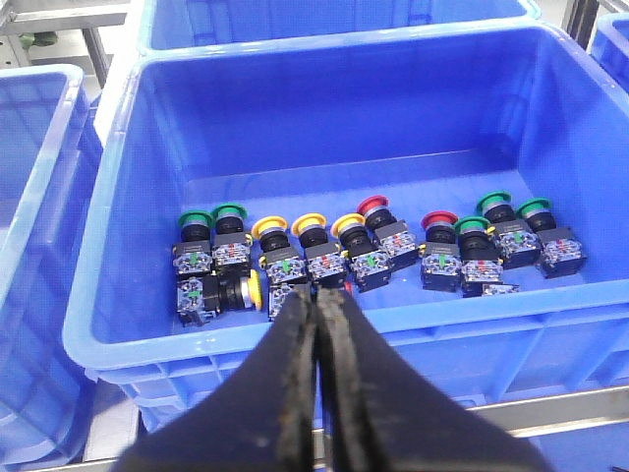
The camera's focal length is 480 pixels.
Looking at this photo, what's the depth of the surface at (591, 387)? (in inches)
15.2 inches

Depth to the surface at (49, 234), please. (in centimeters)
34.9 centimeters

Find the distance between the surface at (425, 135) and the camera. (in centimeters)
57.8 centimeters

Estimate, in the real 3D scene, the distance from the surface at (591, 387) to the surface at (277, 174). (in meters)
0.380 meters

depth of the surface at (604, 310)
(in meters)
0.287 meters

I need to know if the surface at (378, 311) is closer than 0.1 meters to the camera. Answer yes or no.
no

